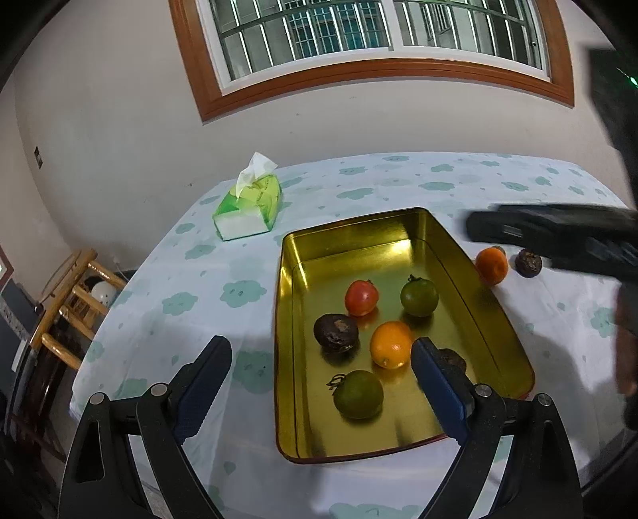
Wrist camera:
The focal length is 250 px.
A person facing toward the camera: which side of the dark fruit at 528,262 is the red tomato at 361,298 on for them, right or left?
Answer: right
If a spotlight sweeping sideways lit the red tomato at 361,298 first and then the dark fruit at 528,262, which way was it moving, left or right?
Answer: right
